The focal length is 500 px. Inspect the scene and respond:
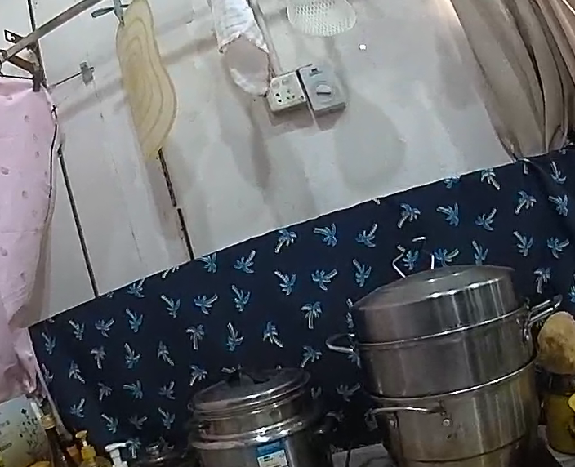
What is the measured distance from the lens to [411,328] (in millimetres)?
677

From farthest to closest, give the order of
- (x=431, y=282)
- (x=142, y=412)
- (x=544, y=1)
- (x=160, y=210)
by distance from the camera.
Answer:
(x=160, y=210), (x=142, y=412), (x=544, y=1), (x=431, y=282)

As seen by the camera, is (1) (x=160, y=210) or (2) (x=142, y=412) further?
(1) (x=160, y=210)

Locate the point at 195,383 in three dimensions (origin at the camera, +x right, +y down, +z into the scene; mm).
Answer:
(-209, 337, 1099)

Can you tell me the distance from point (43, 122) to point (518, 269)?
120.8cm

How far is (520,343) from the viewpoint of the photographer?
0.67m

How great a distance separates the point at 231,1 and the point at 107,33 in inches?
19.47

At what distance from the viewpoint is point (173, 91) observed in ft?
3.09

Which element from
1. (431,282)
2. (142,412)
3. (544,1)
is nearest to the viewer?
(431,282)

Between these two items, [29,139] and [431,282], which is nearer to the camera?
[431,282]

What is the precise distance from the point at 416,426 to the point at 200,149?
838 millimetres

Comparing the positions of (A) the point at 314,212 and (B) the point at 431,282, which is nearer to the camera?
(B) the point at 431,282

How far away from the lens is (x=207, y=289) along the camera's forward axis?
1088mm

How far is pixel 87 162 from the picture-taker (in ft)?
4.19

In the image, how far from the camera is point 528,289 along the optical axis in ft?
3.22

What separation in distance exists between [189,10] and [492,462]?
4.103 ft

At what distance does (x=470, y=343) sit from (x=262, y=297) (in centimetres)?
51.7

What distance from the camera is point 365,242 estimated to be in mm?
1042

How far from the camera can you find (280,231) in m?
1.07

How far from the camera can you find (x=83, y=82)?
1291 mm

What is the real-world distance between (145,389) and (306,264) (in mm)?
485

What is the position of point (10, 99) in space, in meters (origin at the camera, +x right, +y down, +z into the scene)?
(-0.689, -0.391, 1.146)

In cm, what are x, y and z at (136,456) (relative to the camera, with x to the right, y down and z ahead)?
(-37.3, 54.2, 112.2)
